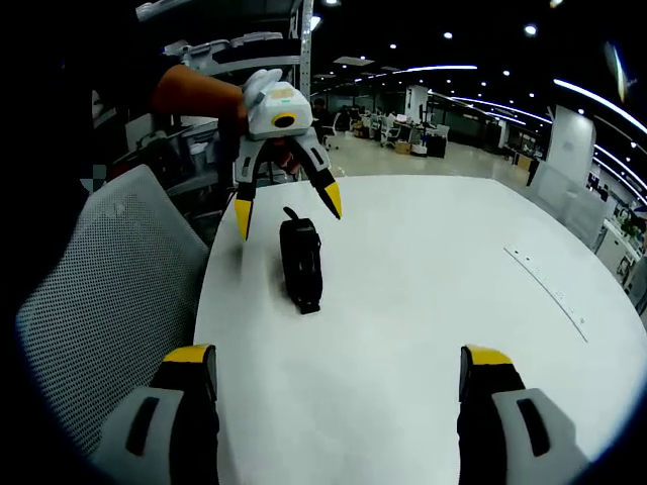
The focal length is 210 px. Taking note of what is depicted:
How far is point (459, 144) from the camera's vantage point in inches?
182.86

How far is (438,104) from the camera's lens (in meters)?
4.420

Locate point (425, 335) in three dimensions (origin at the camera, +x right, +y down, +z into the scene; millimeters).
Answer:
(111, 104, 222)

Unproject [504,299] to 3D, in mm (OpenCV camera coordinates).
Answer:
(279, 82, 254)

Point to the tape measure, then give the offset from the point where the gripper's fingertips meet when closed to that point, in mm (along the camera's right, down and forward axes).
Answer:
(300, 261), offset (-39, -47, 118)

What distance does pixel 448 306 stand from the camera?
255mm

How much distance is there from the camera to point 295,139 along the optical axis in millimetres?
248

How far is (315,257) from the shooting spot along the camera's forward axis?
0.820 ft

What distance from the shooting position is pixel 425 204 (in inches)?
19.95

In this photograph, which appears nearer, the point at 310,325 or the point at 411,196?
the point at 310,325

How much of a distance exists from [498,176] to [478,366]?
482.5 cm

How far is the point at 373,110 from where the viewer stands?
16.357ft

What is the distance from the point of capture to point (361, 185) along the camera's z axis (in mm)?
591

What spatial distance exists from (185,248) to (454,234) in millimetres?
512

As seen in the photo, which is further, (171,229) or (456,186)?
(456,186)

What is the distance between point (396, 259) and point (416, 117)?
6.016 m

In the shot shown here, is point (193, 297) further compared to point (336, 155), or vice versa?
point (336, 155)

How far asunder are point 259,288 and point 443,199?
53.0 cm
